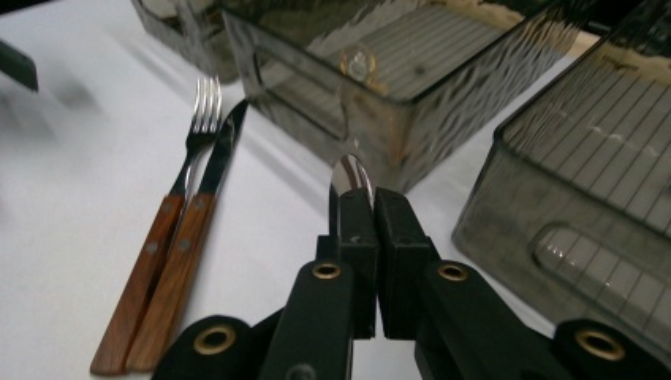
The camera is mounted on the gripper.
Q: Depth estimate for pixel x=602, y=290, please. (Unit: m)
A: ~0.167 meters.
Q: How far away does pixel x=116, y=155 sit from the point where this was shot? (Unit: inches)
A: ~9.6 inches.
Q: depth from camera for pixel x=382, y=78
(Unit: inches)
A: ~11.3 inches.
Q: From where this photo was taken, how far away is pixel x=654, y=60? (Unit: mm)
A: ~276 millimeters.
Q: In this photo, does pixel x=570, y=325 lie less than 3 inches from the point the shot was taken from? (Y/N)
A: Y.
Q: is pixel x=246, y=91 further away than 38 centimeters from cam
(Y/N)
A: N.
